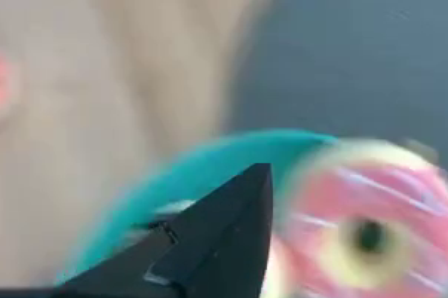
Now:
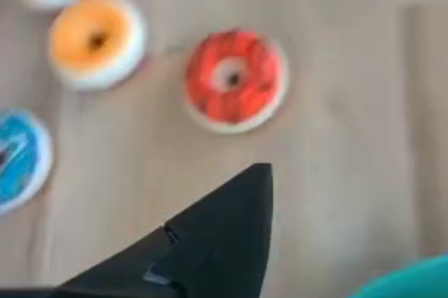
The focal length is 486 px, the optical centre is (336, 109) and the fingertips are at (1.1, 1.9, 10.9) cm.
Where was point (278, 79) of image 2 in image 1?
[7, 75]
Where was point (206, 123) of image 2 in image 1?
out of view
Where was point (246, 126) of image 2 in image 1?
out of view
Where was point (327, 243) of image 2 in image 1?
[81, 201]
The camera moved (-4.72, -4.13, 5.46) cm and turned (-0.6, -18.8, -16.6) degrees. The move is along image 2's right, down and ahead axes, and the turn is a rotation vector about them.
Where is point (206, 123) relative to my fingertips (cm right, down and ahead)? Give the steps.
Same point in image 1: out of view, so can't triangulate
Estimated depth ~ 22.1 cm
Right of the camera = (x - centre x) * depth / focal length = (206 - 336) * 22.1 / 486 = -5.9 cm
Down from the camera = (y - centre y) * depth / focal length = (123 - 109) * 22.1 / 486 = 0.6 cm
From the fingertips = (right, down, depth) - fingertips = (-5.9, 0.6, 22.1) - (1.1, 1.9, 10.9) = (-7.0, -1.3, 11.2) cm
Would closing now pinch that exact spot? no
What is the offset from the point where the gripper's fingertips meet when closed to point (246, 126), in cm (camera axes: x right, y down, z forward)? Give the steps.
Same point in image 1: out of view, so can't triangulate
Estimated depth ~ 22.0 cm
Right of the camera = (x - centre x) * depth / focal length = (246 - 336) * 22.0 / 486 = -4.1 cm
Down from the camera = (y - centre y) * depth / focal length = (126 - 109) * 22.0 / 486 = 0.8 cm
From the fingertips = (right, down, depth) - fingertips = (-4.1, 0.8, 22.0) - (1.1, 1.9, 10.9) = (-5.2, -1.1, 11.1) cm
Would closing now pinch that exact spot? no
